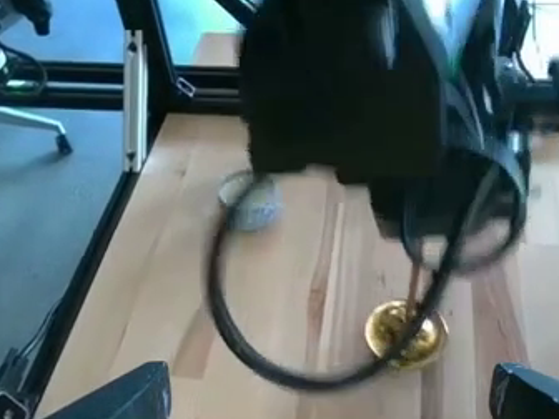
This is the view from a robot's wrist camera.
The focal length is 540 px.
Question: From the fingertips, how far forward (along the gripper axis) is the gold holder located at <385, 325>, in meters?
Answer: 0.330 m

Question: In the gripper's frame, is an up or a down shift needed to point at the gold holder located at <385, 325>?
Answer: down

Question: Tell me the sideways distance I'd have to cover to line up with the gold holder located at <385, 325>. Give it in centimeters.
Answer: 7.1 cm right

